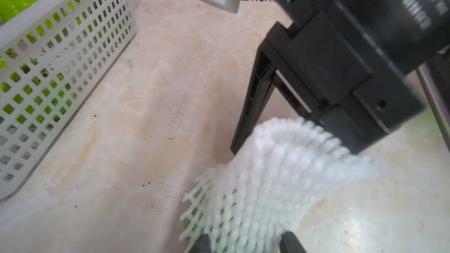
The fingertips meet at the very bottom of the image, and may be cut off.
How far in the gripper's pointing direction does the white lattice basket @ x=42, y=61 lie beyond the fingertips? Reply in plain English.
The along-axis distance from the fingertips to the white lattice basket works out to 0.124 m.
teleop check: sideways distance from claw to the white lattice basket? Reply in plain English.
The left-right offset of the white lattice basket with respect to the end effector is 0.187 m left.
Find the gripper-frame vertical offset from the pointing axis to the white lattice basket. Reply in plain English.
The up/down offset of the white lattice basket from the tool axis, in the tool frame, is 0.065 m up.
